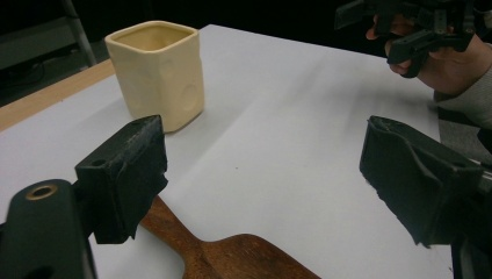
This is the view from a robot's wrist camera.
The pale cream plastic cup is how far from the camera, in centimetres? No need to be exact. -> 26 cm
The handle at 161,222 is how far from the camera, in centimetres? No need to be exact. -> 20 cm
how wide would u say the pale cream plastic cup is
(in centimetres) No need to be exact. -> 10 cm
